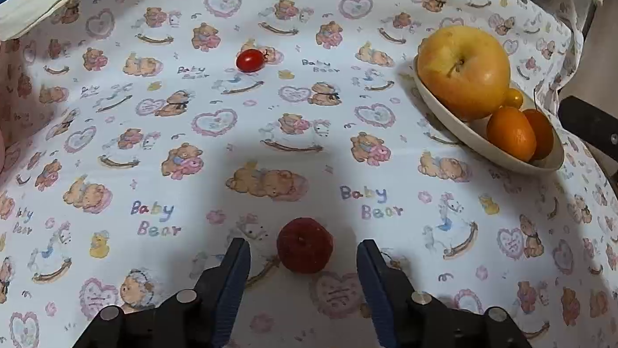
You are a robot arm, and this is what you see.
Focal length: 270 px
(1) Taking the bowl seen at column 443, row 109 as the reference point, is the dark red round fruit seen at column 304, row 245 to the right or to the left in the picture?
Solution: left
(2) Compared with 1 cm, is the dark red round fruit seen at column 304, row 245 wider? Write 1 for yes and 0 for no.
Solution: 1
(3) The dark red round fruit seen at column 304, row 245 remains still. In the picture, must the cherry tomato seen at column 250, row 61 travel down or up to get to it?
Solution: down
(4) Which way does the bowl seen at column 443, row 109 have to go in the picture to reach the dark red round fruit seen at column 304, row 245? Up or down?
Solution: down
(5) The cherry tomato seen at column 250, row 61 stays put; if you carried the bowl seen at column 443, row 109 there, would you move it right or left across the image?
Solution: left
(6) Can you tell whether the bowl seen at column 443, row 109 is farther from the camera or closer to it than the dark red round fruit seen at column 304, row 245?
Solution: farther
